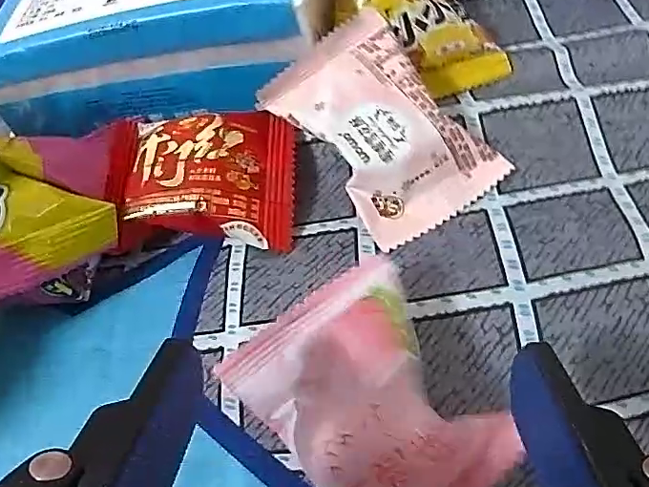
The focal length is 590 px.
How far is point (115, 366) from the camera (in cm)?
17.2
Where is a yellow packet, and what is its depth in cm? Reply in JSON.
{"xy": [404, 0], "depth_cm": 20.5}
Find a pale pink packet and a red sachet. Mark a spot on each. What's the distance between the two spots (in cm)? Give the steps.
Pale pink packet: pixel (394, 143), depth: about 18.5 cm
Red sachet: pixel (203, 181), depth: about 18.7 cm
Offset across the image: about 6.3 cm
Depth offset = 18.7 - 18.5 = 0.2 cm
Total distance = sqrt(offset across the image^2 + depth offset^2) = sqrt(6.3^2 + 0.2^2) = 6.3 cm
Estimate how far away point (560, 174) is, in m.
0.19
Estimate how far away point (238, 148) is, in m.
0.20
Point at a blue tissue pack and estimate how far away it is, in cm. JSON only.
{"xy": [165, 10], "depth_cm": 19.0}
